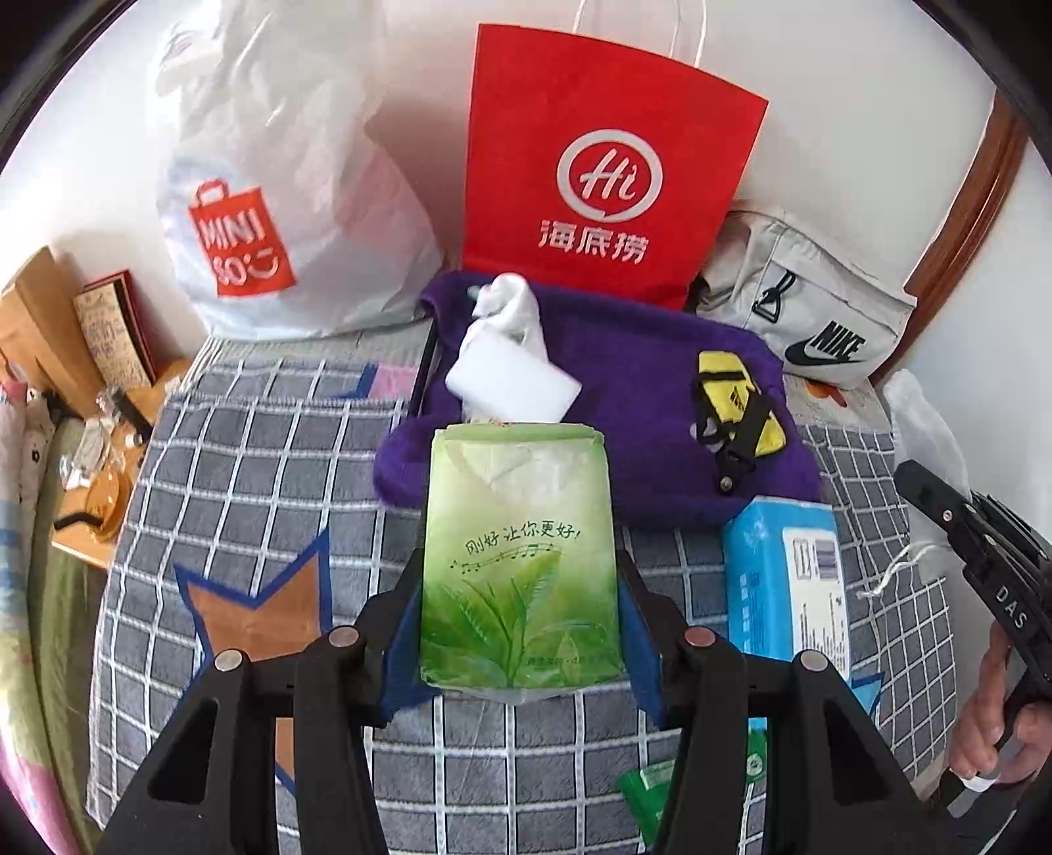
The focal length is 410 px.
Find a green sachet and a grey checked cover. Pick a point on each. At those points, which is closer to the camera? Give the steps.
Green sachet: pixel (520, 571), depth ≈ 9.9 cm
Grey checked cover: pixel (257, 461), depth ≈ 26.3 cm
Depths: 9.9 < 26.3
Answer: green sachet
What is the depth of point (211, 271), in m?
0.227
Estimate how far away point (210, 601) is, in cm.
20.2
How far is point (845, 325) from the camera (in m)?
0.334
